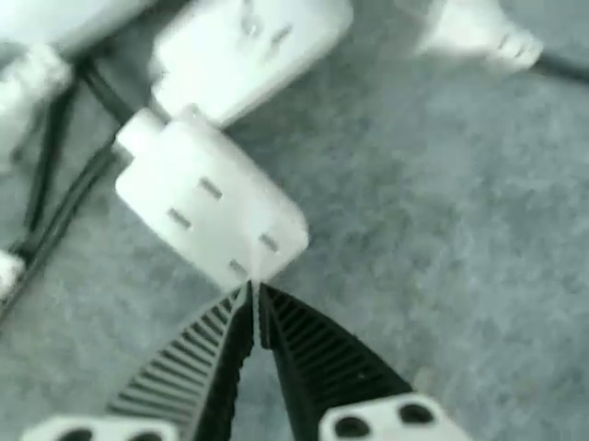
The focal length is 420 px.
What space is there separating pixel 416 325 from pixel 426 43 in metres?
0.086

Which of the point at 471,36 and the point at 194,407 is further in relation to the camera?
the point at 471,36

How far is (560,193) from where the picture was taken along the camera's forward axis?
0.436ft

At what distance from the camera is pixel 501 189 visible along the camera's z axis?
0.429 ft

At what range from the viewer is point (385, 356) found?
13.5 cm

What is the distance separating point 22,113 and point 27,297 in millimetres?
50

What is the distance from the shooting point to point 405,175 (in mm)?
127

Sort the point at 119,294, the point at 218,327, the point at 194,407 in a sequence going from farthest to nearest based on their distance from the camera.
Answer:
the point at 119,294, the point at 218,327, the point at 194,407

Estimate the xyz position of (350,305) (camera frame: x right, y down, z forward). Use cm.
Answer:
(2.0, 2.8, 13.1)

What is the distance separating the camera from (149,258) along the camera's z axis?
120 mm

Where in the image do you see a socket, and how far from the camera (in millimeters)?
(207, 207), 110 millimeters

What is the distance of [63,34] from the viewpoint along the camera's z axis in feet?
0.358

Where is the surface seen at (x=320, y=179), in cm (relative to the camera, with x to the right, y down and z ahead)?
(1.1, -1.1, 12.4)

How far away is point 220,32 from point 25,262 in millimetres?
81

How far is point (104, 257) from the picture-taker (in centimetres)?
11.9

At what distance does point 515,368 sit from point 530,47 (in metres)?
0.104

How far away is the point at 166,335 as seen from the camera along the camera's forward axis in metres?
0.124

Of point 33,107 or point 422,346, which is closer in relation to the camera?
point 33,107
